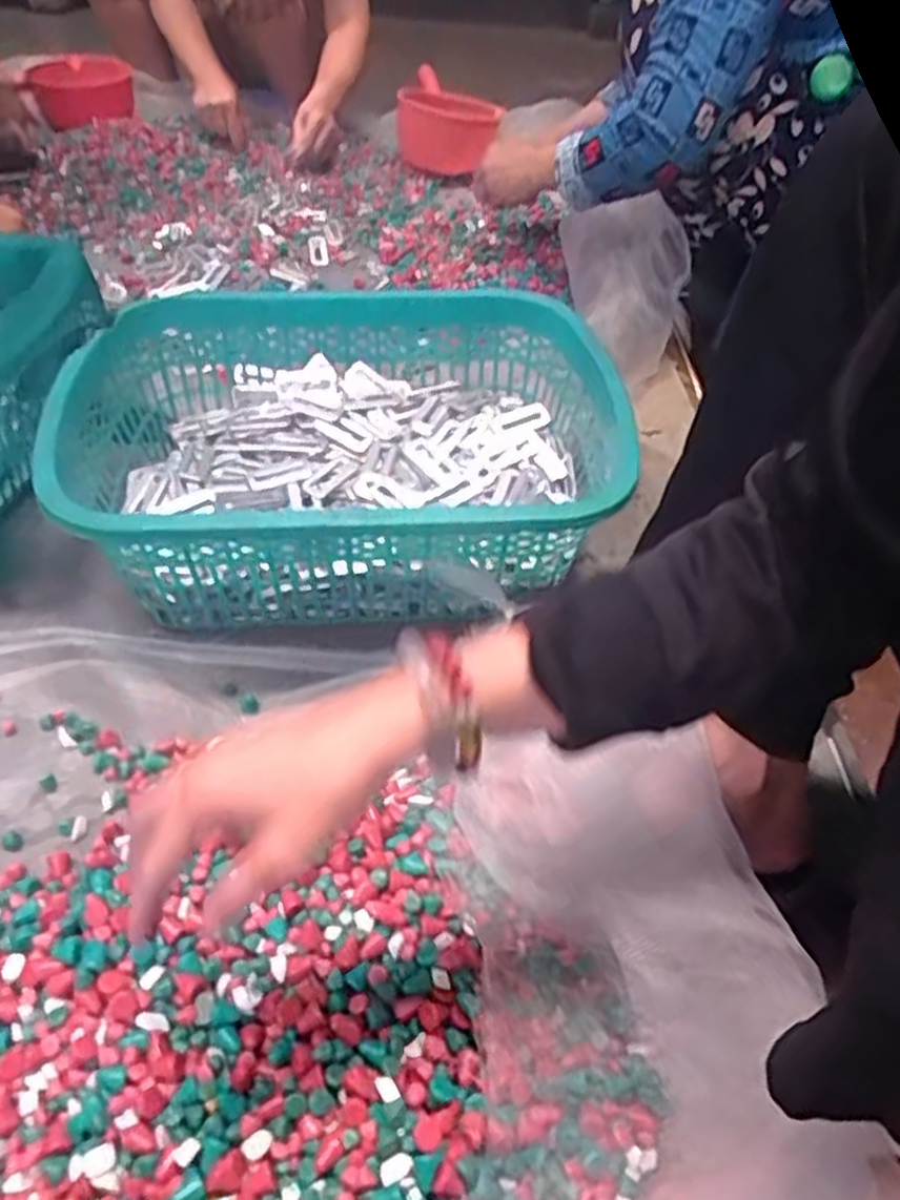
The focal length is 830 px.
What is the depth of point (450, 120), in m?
1.433
